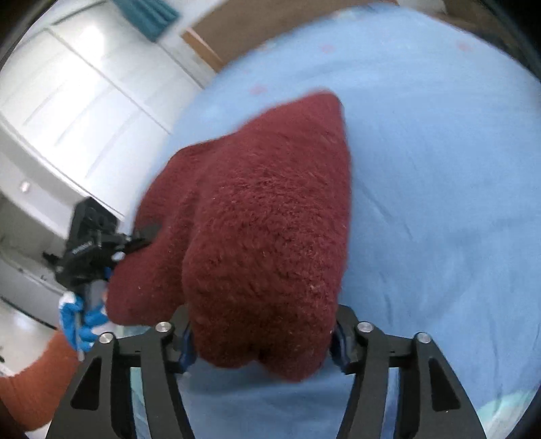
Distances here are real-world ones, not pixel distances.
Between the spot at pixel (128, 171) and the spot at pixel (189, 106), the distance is 57.0 centimetres.
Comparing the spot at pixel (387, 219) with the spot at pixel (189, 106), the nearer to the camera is the spot at pixel (387, 219).
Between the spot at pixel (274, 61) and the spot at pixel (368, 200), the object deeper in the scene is the spot at pixel (274, 61).
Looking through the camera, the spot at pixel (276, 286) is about 7.1 centimetres away.
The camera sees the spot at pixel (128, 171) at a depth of 110.6 centimetres.
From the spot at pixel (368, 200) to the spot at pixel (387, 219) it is 2.4 centimetres.
